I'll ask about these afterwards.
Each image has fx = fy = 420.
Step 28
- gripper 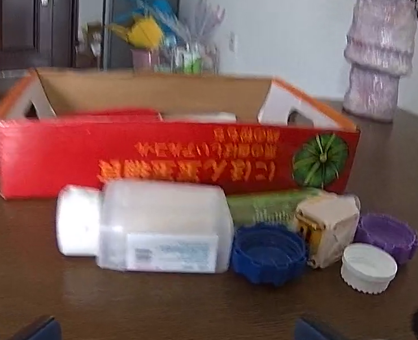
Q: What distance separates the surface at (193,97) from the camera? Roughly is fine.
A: 57 cm.
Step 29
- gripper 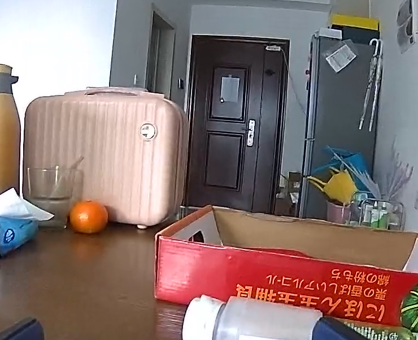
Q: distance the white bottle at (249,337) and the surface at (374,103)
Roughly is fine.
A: 317 cm.
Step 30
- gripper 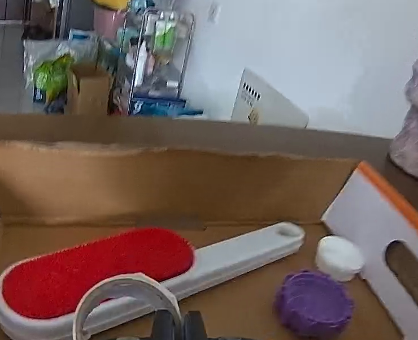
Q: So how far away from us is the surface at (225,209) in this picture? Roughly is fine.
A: 35 cm.
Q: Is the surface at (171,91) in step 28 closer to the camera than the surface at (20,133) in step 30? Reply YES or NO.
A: NO.
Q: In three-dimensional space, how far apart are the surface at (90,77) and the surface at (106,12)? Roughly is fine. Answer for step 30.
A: 53 cm.
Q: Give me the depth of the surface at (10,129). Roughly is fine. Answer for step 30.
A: 42 cm.
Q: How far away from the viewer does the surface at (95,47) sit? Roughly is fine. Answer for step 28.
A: 384 cm.
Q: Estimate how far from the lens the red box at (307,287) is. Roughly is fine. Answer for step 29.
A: 40 cm.
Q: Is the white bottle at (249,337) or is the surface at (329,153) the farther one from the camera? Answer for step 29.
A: The surface at (329,153).
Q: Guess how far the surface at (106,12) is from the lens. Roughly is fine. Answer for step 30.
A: 246 cm.
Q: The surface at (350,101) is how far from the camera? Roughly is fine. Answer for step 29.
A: 317 cm.
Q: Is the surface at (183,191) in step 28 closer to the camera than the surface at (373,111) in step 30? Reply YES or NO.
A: YES.
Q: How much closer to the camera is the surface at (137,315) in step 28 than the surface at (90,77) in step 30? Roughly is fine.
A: 201 cm.
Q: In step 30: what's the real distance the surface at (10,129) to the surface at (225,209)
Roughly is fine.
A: 25 cm.
